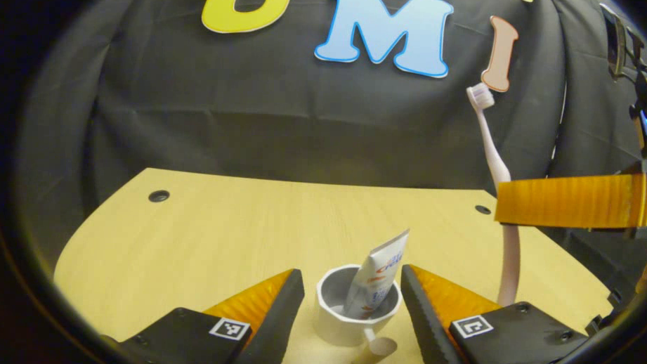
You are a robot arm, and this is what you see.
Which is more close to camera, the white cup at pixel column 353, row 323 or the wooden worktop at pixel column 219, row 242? the white cup
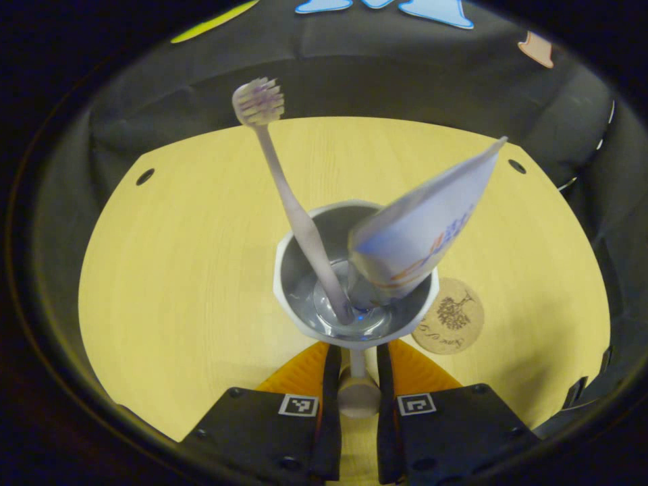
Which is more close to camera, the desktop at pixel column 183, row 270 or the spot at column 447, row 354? the spot at column 447, row 354
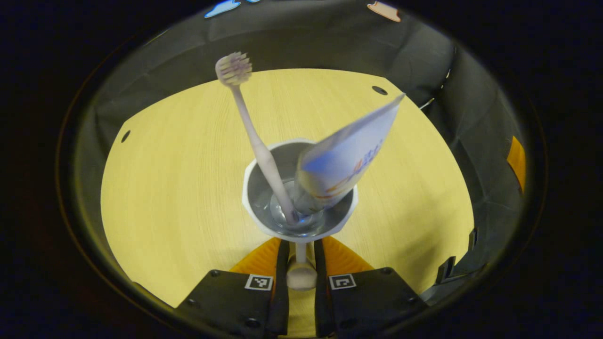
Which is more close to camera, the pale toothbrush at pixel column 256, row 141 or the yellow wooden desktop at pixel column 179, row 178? the pale toothbrush
